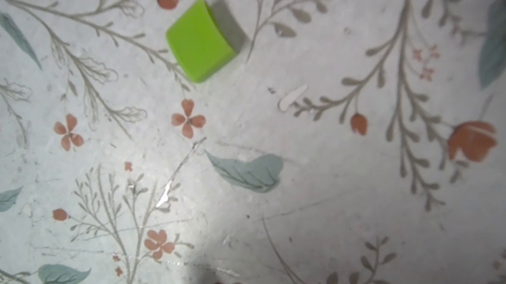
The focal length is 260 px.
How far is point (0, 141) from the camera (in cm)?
12.0
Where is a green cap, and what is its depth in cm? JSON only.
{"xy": [203, 51], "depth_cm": 8.3}
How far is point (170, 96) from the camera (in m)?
0.096
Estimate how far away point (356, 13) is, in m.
0.078
